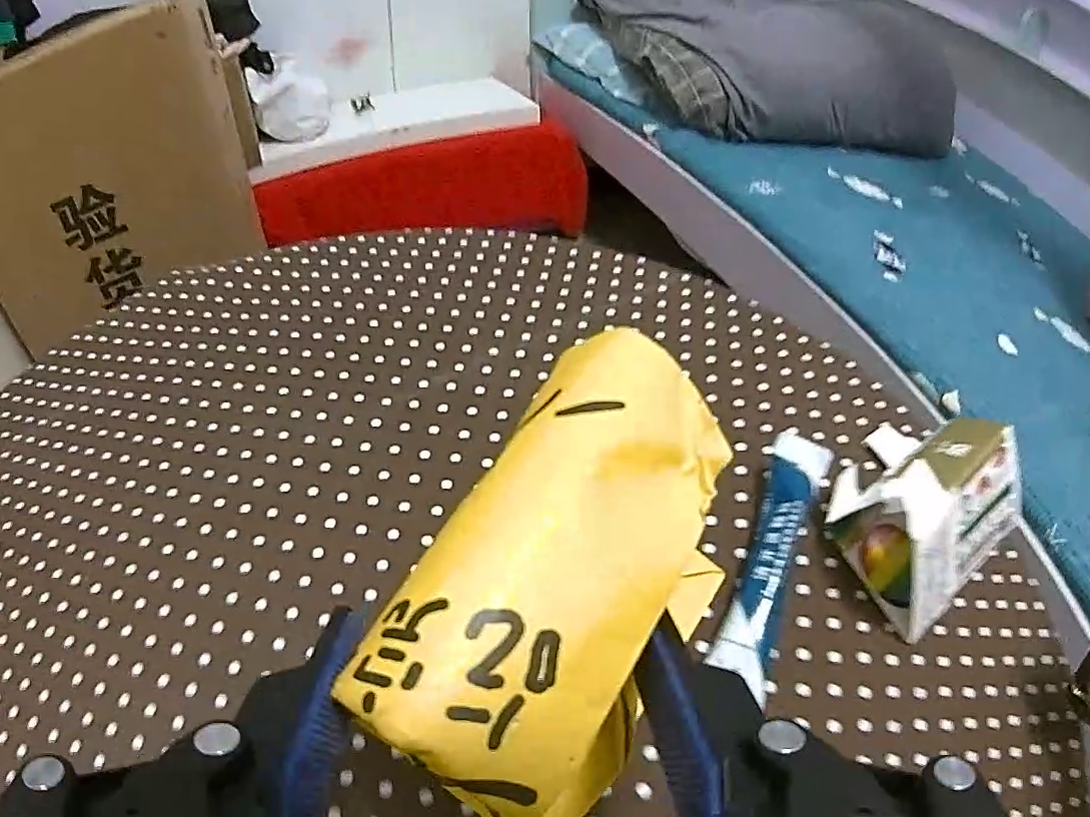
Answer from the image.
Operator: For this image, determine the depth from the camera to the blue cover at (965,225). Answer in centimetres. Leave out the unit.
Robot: 93
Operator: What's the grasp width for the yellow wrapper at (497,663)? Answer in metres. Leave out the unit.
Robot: 0.04
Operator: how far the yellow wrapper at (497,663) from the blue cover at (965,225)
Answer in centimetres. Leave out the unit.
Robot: 138
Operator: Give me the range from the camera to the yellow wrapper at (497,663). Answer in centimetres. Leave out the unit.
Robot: 9
